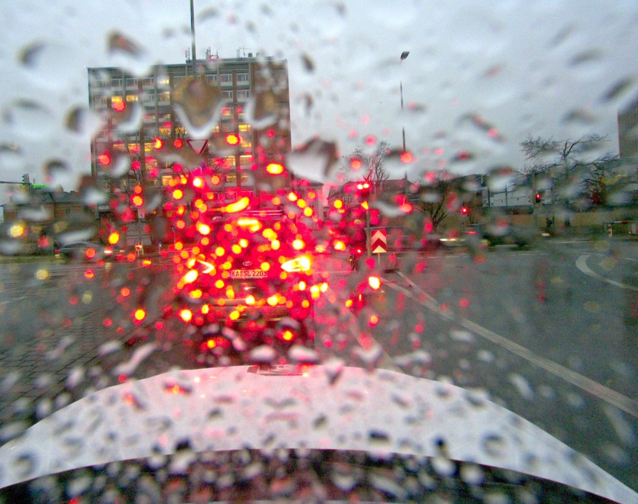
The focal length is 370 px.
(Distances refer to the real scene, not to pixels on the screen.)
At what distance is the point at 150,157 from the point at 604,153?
51802 millimetres

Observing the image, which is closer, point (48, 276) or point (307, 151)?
point (307, 151)

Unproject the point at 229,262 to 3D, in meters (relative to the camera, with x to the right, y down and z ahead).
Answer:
(-1.19, 0.14, 4.72)

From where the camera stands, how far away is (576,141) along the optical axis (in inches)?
1962

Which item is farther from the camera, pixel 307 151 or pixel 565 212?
pixel 565 212

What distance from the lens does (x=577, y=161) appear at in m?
44.3

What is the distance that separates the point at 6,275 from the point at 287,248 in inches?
2387

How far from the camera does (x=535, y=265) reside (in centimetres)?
1316

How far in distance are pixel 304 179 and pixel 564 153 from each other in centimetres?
4709

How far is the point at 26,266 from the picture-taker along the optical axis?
4844 cm

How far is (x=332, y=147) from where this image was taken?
15514 mm

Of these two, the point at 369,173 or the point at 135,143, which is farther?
the point at 369,173

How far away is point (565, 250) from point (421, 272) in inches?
337

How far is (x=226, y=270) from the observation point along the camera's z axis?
4757mm

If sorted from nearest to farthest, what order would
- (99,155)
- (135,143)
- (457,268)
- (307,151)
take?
(135,143), (457,268), (307,151), (99,155)

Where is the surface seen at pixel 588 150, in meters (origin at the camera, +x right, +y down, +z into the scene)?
(31.94, -12.24, 48.16)

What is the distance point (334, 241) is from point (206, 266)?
333 inches

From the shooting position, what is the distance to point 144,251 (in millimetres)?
27510

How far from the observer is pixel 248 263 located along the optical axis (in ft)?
15.7

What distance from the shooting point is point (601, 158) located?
4557 centimetres

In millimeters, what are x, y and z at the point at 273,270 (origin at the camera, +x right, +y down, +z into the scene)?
(-642, 245, 4880)

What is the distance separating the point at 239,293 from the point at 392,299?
28.5 feet

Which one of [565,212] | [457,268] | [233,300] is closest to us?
[233,300]
